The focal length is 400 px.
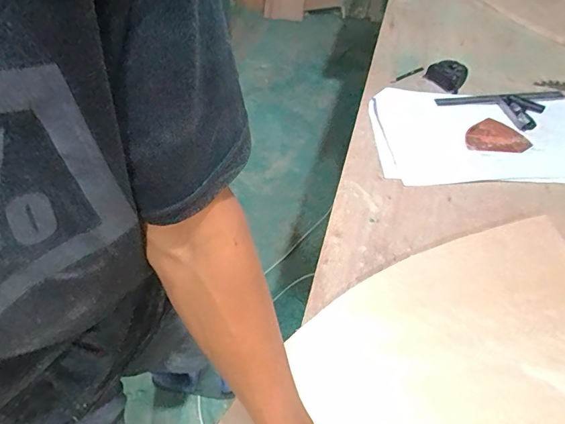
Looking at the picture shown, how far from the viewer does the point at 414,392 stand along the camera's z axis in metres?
0.46

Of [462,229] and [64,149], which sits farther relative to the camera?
[462,229]

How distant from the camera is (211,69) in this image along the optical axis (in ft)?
0.72

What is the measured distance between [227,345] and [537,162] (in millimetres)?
665

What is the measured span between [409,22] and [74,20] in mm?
1040

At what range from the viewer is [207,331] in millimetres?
309

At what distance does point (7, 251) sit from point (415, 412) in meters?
0.43

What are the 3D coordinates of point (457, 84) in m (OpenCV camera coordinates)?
(0.371, -0.269, 0.842)

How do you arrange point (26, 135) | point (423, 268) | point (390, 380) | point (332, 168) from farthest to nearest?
point (332, 168)
point (423, 268)
point (390, 380)
point (26, 135)

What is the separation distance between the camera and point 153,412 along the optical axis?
3.806 ft

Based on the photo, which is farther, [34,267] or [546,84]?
[546,84]

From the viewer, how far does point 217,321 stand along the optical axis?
0.30 meters

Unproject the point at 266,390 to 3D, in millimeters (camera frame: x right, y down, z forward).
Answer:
(-14, 148, 330)

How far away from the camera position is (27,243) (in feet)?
0.72

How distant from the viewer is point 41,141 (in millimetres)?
185

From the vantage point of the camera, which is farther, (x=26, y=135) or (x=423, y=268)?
(x=423, y=268)

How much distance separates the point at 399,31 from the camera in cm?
104.6

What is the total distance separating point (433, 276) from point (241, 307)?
13.91 inches

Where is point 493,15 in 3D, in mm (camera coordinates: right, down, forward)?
(583, -544, 1100)

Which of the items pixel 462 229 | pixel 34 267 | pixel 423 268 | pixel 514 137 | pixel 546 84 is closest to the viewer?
pixel 34 267

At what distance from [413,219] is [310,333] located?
0.874ft

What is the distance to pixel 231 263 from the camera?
0.28m

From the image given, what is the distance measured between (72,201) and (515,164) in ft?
2.39
